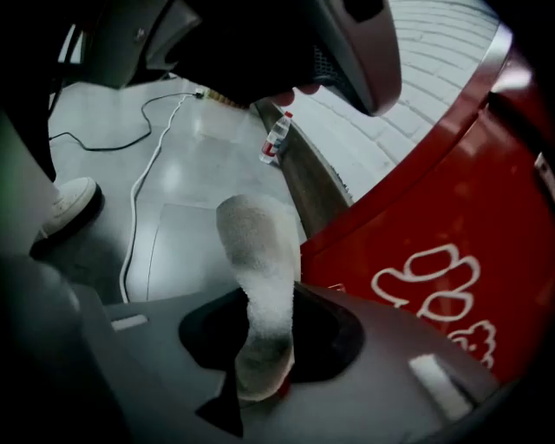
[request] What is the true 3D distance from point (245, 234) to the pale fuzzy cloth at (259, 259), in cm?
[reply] 1.9 cm
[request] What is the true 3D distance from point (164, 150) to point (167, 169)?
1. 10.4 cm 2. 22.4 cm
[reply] 1.
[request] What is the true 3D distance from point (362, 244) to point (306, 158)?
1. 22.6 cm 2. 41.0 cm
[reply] 2.
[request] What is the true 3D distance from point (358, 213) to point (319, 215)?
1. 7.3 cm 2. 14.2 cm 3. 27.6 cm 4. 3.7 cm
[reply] 3.
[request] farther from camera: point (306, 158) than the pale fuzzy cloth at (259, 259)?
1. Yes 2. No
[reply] 1.
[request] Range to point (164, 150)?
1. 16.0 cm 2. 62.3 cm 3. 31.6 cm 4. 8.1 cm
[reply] 3.
